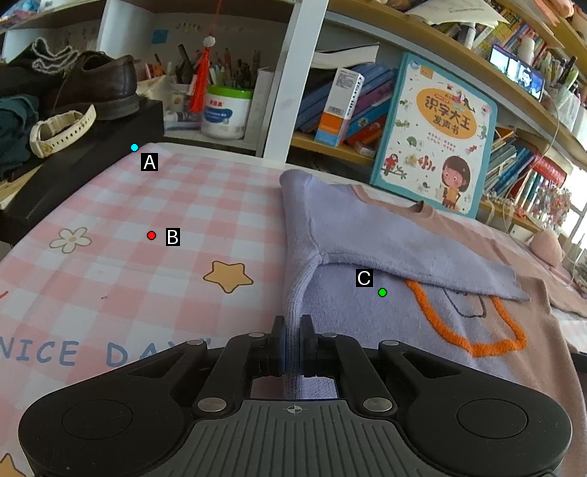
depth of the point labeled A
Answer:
About 35.1 cm.
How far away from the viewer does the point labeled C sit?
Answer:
20.3 cm, roughly.
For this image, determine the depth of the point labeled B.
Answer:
That's 21.4 cm.
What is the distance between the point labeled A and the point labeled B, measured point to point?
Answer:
They're about 22.1 cm apart.
